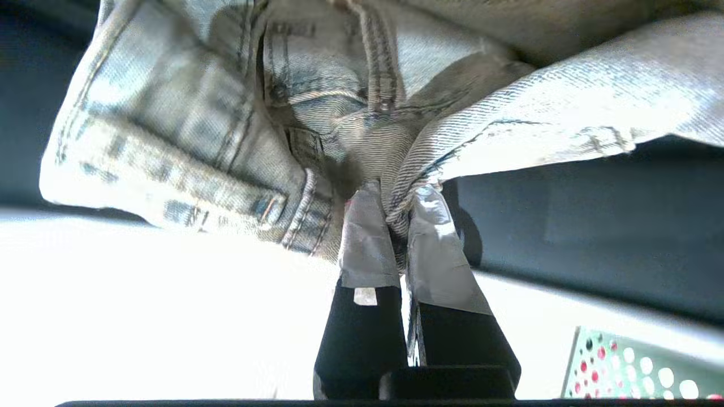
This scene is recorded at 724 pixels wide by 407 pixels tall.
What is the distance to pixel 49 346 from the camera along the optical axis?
55.6 cm

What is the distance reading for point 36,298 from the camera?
1.806 ft

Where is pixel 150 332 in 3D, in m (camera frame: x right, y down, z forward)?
(-0.337, 0.199, 0.568)

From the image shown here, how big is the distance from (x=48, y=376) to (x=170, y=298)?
0.725 feet

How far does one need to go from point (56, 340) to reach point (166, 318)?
167 mm

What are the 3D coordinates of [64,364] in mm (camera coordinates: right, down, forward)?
(-467, 246, 560)

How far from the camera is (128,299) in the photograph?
562mm

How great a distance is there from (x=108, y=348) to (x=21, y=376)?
0.133 meters

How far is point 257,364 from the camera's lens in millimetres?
586

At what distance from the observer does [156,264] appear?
0.561 m

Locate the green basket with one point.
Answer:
(633, 367)

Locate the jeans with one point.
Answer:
(237, 113)

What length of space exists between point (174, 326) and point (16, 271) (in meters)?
0.246

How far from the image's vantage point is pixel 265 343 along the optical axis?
0.585 m

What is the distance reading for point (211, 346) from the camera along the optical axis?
1.893 feet

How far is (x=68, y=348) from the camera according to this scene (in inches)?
21.99
